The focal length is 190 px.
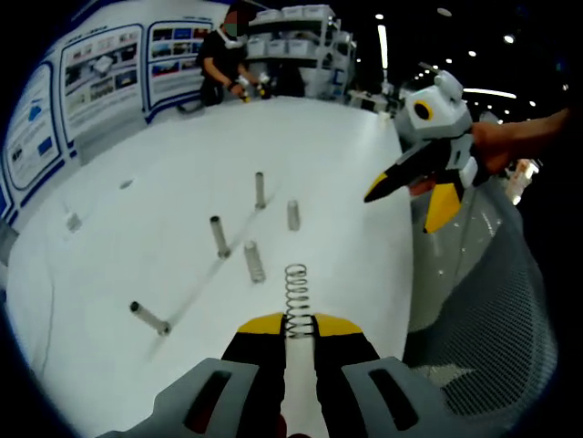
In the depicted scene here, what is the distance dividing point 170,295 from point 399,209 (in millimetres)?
393

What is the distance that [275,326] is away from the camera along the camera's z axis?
0.089 metres

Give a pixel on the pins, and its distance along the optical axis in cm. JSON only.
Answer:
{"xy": [219, 235], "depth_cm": 20.2}

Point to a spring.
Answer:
(296, 290)

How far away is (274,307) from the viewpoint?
0.186 meters

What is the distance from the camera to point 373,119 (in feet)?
3.606

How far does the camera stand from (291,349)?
156mm

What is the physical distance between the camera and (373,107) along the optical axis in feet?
14.668

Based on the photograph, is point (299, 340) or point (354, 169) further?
point (354, 169)

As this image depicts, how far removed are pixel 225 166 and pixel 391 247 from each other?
363mm

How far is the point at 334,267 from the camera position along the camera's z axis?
23.1cm

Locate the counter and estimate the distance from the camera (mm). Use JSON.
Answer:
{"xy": [346, 147], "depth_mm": 547}

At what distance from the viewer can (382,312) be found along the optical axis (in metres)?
0.188

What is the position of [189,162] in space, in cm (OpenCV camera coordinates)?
(-25.7, -14.7, 40.5)

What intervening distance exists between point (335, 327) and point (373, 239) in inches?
8.23

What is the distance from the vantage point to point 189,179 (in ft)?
1.147

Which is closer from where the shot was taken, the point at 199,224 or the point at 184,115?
the point at 199,224

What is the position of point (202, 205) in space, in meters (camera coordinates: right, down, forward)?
(-0.152, -0.029, 0.294)

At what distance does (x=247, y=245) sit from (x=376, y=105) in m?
5.885

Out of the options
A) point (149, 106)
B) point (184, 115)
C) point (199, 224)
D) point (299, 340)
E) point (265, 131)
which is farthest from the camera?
point (149, 106)
